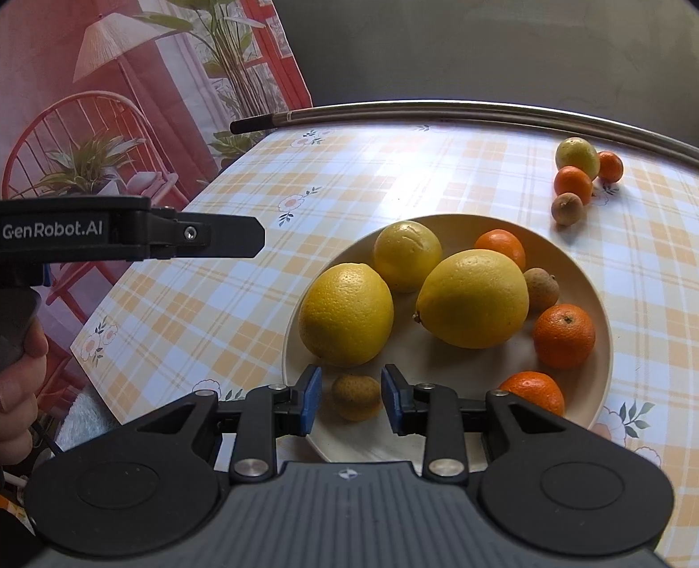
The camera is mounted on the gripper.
Question: Please compare the spot at (x=180, y=363) and the spot at (x=450, y=337) and say which is nearer to the camera.
Answer: The spot at (x=450, y=337)

Question: How long would a straight line from the spot at (x=347, y=95) to the spot at (x=180, y=363) be?
Answer: 1.609 metres

Question: Checking: how far is the spot at (x=81, y=320) from my camera right now?
Answer: 0.620 metres

Question: Depth reading at the spot at (x=467, y=318)?
Answer: 0.159 metres

Question: What's the depth of the spot at (x=164, y=145) in this frame?
Answer: 0.684 metres

